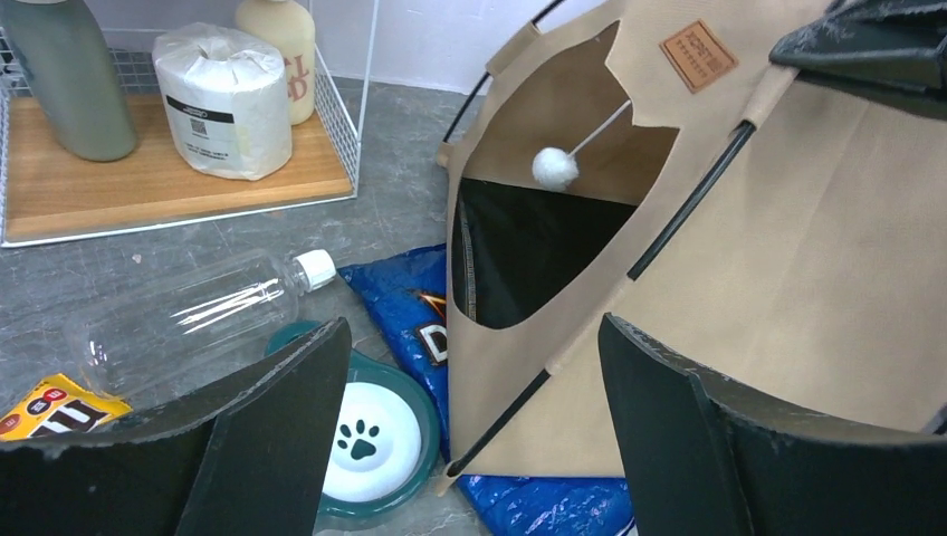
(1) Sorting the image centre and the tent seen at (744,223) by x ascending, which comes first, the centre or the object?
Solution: the centre
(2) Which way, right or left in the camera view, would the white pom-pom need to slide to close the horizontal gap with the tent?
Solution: right
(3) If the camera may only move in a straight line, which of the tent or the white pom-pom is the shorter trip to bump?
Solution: the tent
